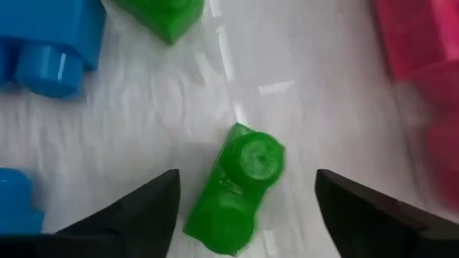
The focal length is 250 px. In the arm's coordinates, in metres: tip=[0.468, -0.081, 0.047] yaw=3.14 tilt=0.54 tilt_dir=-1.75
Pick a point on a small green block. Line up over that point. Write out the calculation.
Small green block: pixel (239, 188)
Spot straight below the gripper: (244, 184)
Gap right in the picture ~ -0.001 m
Gap up in the picture ~ -0.002 m
Picture right, in the arm's axes = (cos(yaw), sin(yaw)) = (cos(3.14), sin(3.14)) = (-1.000, 0.002)
Picture up, in the arm's axes = (-sin(yaw), cos(yaw)) = (-0.002, -1.000)
Move = gap right * picture right + gap up * picture up = -0.001 * (-1.000, 0.002) + (-0.002) * (-0.002, -1.000) = (0.001, 0.002) m
Goal = tip + move = (0.468, -0.081) + (0.001, 0.002) = (0.469, -0.079) m
Length of the move = sqrt(0.001**2 + 0.002**2) = 0.002 m
Lined up before the move (within 0.02 m)? 0.002 < 0.02, so yes
